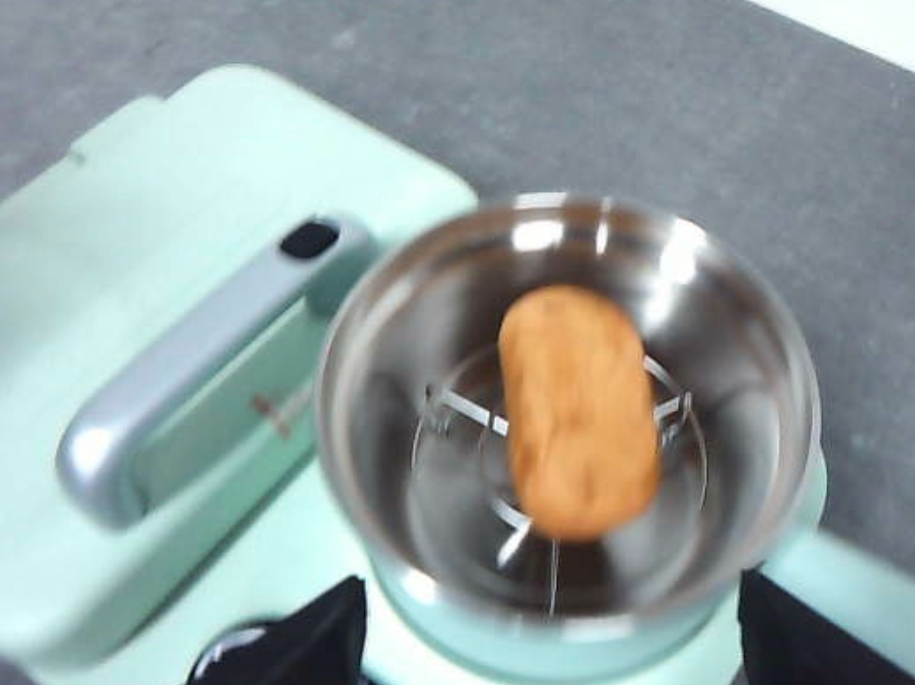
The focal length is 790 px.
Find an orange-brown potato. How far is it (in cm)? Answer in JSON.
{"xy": [580, 433], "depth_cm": 24.3}
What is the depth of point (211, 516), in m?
0.288
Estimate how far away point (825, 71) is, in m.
0.532
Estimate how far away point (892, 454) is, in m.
0.397
